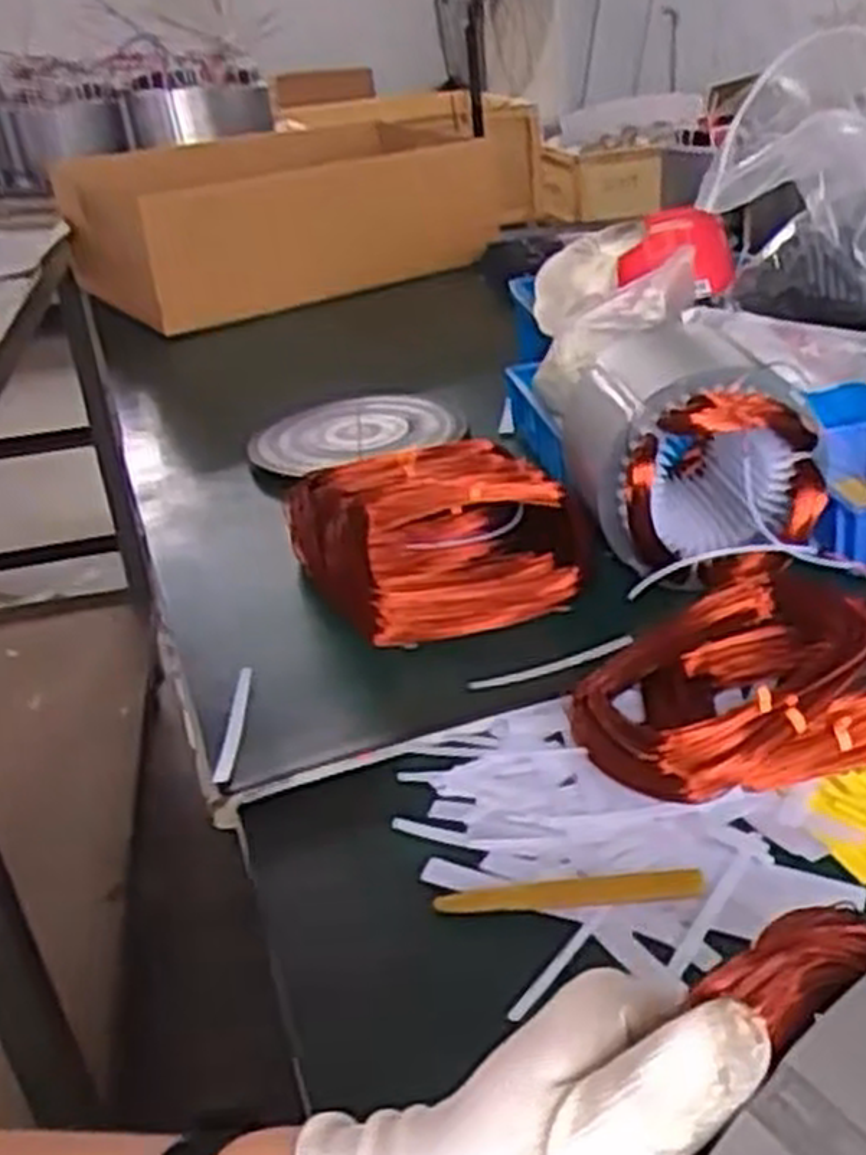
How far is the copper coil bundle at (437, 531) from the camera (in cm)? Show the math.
Edge pixels: (300, 567), (584, 516)
True size ≈ 20.6 cm
Apparent size = √((584 - 300)² + (567 - 516)²) = 289 px
Focal length ≈ 1140 px
Depth = focal length × true size / apparent size = 1140 × 20.6 / 289 = 81.3 cm
